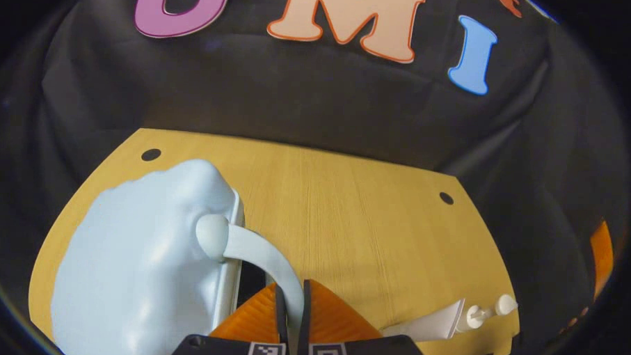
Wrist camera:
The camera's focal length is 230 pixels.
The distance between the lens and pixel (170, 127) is 21.0 in.
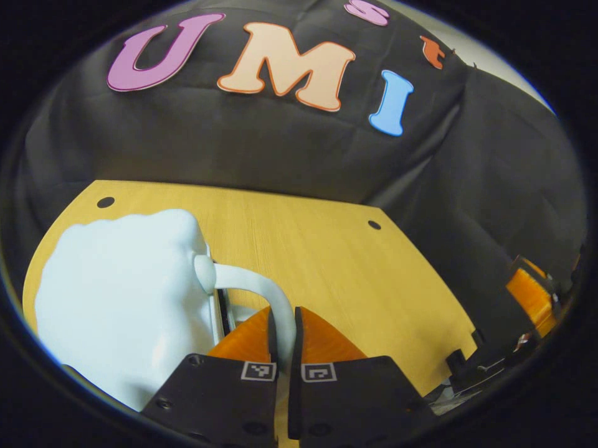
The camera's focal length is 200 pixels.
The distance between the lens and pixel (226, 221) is 17.8 in.
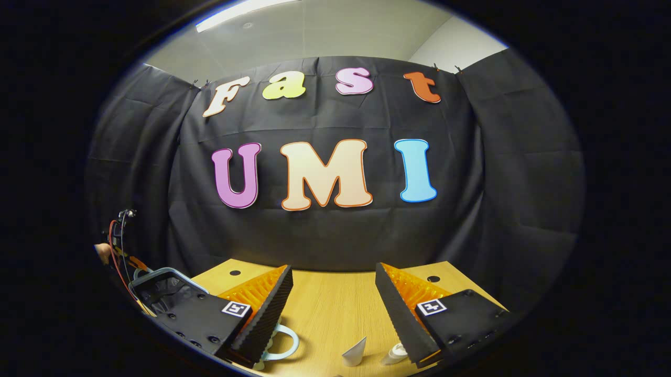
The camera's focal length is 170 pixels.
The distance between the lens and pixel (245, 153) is 25.7 in.
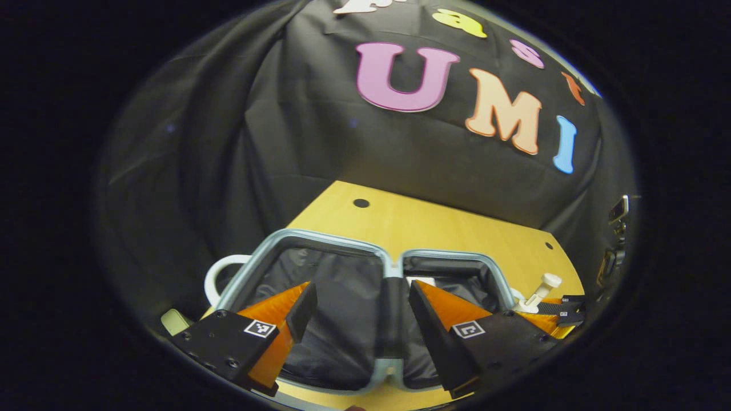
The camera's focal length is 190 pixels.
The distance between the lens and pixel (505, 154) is 18.3 in.
